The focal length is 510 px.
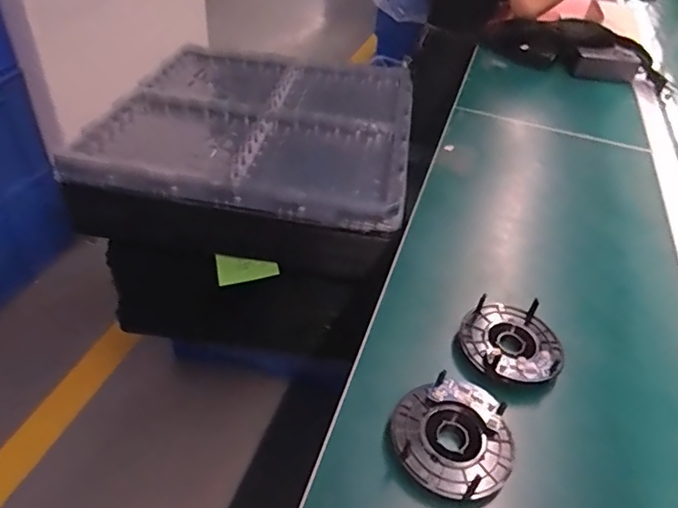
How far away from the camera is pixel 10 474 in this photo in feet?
3.857

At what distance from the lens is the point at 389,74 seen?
1191mm

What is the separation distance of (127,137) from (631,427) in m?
0.881

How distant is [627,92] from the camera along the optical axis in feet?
3.802

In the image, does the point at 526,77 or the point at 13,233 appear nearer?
the point at 526,77

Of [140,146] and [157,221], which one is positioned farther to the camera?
[140,146]

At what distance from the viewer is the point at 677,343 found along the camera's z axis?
1.869ft

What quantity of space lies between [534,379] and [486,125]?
1.890 feet

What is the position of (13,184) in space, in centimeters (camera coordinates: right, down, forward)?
(-87.6, -18.8, 138.2)

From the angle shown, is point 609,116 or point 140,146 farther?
point 609,116

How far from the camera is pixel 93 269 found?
63.93 inches

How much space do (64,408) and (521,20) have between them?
56.94 inches

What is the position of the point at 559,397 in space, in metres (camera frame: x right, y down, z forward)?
(0.278, 0.180, 0.648)

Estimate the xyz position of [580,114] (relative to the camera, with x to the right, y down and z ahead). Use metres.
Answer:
(0.534, -0.308, 1.136)

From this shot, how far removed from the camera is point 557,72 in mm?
1193

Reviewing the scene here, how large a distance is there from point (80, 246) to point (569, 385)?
4.805 feet

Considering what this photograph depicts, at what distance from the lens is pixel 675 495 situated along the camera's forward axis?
0.487 meters

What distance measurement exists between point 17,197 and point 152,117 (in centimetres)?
67.3

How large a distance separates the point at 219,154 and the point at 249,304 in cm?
27.6

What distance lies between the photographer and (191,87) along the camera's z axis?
114.6cm

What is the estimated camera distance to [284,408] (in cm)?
124.8

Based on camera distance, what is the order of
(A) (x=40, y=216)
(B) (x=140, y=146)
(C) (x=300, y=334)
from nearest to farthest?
(B) (x=140, y=146), (C) (x=300, y=334), (A) (x=40, y=216)

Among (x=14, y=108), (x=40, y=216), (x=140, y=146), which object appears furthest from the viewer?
(x=40, y=216)
